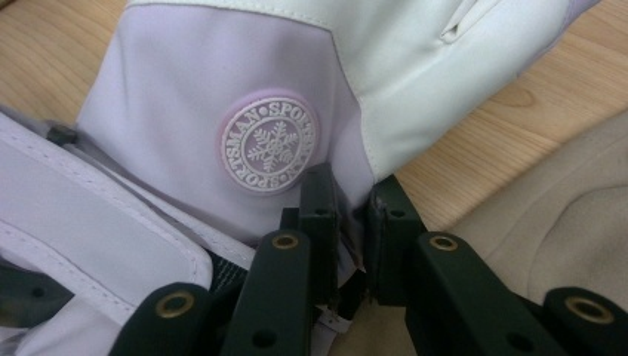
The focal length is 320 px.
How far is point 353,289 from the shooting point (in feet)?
0.33

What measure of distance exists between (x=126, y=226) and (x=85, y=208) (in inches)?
0.49

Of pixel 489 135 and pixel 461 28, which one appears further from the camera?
pixel 489 135

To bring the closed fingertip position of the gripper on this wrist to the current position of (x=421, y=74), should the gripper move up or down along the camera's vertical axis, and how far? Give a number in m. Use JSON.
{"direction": "up", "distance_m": 0.035}

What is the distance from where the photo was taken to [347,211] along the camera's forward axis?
0.10 m

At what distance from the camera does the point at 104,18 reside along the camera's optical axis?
0.18 m

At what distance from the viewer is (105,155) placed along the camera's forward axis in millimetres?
91

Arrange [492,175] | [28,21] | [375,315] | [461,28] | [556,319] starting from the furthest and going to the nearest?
[28,21] > [492,175] > [375,315] > [461,28] > [556,319]

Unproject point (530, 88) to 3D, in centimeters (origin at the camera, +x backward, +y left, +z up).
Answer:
(-15.2, -10.4, 4.3)

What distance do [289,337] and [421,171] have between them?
108 mm

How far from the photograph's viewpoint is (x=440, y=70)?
80 millimetres

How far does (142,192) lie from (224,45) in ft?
0.15

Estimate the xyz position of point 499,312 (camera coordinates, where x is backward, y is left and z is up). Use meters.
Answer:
(-0.052, -0.031, -0.022)

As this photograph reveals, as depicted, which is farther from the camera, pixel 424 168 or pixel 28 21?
pixel 28 21

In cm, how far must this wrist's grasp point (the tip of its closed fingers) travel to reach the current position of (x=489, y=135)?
8.2

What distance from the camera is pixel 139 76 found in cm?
8.2

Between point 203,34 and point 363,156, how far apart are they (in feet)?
0.17

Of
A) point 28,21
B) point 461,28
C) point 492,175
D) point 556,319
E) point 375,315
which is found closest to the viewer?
point 556,319

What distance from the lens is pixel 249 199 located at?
9.3cm

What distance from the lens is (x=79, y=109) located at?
162 mm

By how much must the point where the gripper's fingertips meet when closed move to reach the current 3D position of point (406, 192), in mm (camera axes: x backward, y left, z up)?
(-24, -31, 3)

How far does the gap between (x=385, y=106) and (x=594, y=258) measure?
0.353ft

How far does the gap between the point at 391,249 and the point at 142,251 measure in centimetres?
6.4

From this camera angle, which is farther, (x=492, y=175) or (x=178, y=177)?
(x=492, y=175)

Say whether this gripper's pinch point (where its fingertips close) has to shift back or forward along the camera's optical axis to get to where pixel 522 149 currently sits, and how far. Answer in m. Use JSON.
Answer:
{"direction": "forward", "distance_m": 0.028}

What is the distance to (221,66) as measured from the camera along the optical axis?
2.99 inches

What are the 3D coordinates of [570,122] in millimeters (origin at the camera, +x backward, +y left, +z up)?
(-144, -117, 25)
